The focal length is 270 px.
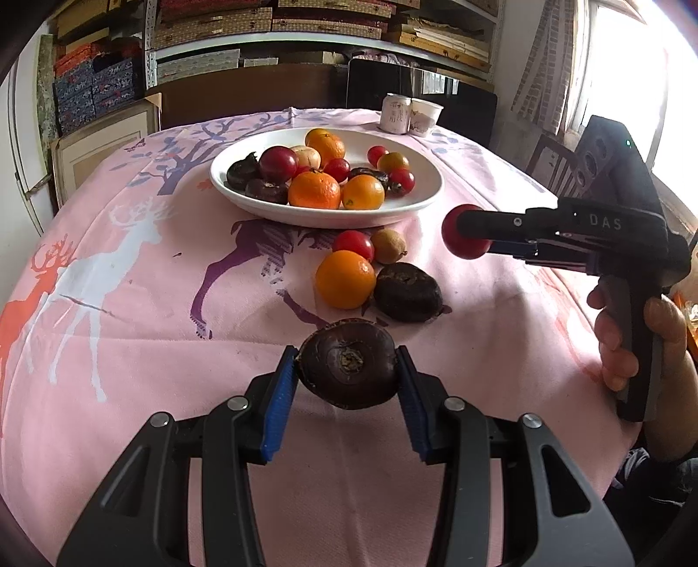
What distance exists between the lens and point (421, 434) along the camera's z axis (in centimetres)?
6.9

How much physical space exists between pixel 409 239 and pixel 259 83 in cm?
118.2

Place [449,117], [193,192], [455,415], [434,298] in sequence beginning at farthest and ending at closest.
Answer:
1. [449,117]
2. [193,192]
3. [434,298]
4. [455,415]

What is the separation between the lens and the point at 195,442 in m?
0.061

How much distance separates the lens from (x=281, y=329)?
0.517ft

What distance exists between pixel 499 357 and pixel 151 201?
1.238ft

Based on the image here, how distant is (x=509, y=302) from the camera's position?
0.189m

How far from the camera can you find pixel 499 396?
0.432 ft

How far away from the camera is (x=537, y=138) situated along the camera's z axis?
1052mm

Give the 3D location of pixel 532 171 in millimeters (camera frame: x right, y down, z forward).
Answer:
(709, -440, 765)

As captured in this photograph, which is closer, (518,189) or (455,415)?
(455,415)

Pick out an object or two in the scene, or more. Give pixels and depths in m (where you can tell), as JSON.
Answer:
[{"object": "red tomato", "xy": [354, 245]}, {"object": "can", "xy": [395, 114], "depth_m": 0.485}, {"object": "white dish", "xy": [419, 199]}, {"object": "small brown-green fruit", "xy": [388, 247], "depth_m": 0.194}, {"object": "dark brown fruit", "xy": [347, 370], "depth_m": 0.102}, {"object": "paper cup", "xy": [425, 117], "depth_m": 0.487}]

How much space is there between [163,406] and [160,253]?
0.138 metres

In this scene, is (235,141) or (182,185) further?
(235,141)

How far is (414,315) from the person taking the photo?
6.44 inches

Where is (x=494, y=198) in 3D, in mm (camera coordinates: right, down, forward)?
(217, -129, 330)

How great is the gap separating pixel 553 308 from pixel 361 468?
0.677 feet

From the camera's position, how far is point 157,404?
11.1cm
